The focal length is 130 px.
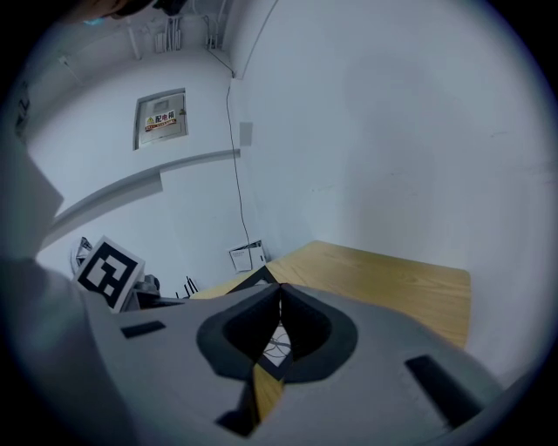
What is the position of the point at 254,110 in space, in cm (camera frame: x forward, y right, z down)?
(78.7, -19.1, -79.5)

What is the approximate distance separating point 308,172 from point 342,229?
0.28 meters

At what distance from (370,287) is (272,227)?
2.803ft

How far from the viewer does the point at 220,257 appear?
988mm

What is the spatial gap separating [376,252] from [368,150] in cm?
32.4

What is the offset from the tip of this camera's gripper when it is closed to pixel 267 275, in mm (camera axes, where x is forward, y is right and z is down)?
(104, -15, 42)

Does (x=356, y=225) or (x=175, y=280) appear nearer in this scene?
(x=356, y=225)

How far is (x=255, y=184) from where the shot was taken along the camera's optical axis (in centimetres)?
108.2

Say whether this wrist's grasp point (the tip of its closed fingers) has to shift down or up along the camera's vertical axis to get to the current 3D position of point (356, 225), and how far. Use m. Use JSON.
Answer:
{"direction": "up", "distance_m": 0.032}

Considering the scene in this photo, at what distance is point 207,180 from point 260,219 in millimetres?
533

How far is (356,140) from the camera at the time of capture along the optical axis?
331mm

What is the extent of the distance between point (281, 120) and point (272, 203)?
0.54 metres

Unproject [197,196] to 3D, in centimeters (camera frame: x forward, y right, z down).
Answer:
(90.1, -63.3, -17.4)

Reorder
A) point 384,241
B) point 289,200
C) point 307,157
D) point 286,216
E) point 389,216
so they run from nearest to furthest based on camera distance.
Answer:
1. point 389,216
2. point 384,241
3. point 307,157
4. point 289,200
5. point 286,216

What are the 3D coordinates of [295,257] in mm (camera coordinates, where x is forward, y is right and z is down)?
(525, 60, 157)

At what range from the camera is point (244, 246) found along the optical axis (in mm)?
1066

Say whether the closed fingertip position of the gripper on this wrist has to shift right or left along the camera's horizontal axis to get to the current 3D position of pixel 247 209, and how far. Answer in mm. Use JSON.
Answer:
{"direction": "left", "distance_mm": 270}

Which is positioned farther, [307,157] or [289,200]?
[289,200]

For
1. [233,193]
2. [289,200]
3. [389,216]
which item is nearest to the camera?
[389,216]

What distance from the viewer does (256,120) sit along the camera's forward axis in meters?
0.80

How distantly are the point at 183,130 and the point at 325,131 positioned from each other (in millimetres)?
1112

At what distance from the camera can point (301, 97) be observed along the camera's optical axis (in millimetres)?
431

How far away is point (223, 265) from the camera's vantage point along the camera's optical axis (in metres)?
1.00

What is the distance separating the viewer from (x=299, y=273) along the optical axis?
404 millimetres

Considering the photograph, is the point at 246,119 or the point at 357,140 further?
the point at 246,119

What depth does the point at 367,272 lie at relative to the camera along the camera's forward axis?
1.018 feet

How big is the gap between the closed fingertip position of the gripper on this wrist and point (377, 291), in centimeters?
28.6
